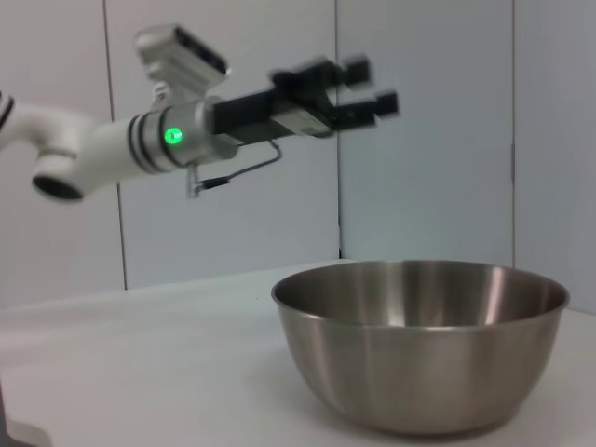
- Give the depth of the spot at pixel (399, 429) relative to the camera. (in centimeters) No need to be exact. Format: JSON
- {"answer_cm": 38}
- How far back from the lens is the spot at pixel (217, 288) (centimeters)? No need to be exact. Format: JSON
- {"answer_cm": 87}
- From this vantage point, how far off is the spot at pixel (152, 84) (centimeters)? No need to be exact. Format: JSON
- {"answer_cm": 85}
